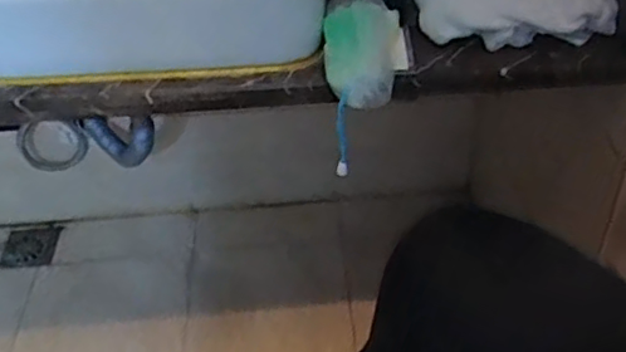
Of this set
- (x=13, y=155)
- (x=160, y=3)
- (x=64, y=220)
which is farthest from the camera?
(x=64, y=220)

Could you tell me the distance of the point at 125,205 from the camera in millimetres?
1471

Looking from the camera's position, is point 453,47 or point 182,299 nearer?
point 453,47

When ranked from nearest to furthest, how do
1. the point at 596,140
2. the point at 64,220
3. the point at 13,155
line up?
the point at 596,140, the point at 13,155, the point at 64,220

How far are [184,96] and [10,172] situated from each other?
819 mm

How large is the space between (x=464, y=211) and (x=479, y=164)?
0.851 metres

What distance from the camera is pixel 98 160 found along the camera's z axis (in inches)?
53.56

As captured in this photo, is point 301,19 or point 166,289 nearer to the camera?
point 301,19

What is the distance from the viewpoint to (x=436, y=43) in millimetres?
734

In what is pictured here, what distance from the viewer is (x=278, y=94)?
710mm

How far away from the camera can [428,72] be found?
0.699 metres

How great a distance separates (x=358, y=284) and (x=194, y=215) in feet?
1.207

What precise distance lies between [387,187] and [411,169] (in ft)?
0.217

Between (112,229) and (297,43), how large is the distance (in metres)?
0.886

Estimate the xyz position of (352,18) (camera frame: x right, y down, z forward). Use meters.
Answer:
(0.041, -0.162, 0.716)

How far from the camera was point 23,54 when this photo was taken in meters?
0.728

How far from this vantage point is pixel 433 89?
2.339 ft

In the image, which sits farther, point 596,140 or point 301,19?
point 596,140

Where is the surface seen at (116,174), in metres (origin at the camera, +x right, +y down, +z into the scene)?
(-0.371, -0.006, 1.388)

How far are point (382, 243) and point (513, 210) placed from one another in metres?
0.282

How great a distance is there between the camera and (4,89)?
2.309 ft

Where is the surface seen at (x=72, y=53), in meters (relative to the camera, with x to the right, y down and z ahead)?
(-0.241, -0.124, 0.731)

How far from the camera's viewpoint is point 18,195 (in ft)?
4.758
